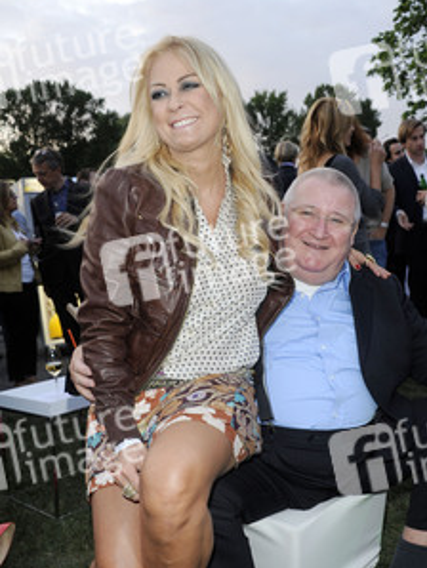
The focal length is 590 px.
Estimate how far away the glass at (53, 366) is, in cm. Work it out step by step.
Endpoints: (54, 344), (54, 382)
Real span ≈ 15.4 cm
Span in the image = 382 - 344 = 38 px
Depth = focal length · real span / span in the image = 590 · 15.4 / 38 = 239.1 cm
